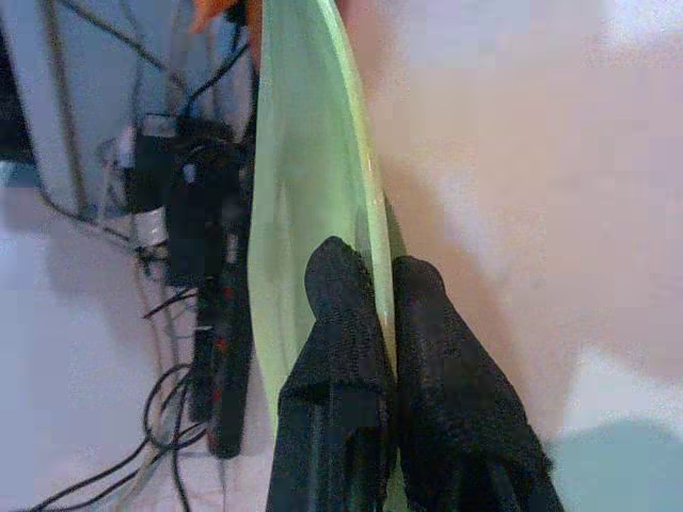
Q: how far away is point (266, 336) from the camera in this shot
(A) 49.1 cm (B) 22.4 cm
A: (B)
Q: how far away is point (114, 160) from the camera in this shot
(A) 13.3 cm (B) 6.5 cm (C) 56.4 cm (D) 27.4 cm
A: (C)
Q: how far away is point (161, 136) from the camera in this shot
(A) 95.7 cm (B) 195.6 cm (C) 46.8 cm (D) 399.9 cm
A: (C)
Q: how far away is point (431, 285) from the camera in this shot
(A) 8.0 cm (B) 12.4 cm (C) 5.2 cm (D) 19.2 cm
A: (A)
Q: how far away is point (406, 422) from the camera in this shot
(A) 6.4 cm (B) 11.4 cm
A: (A)
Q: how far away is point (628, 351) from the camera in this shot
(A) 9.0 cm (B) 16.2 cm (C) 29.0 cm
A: (A)
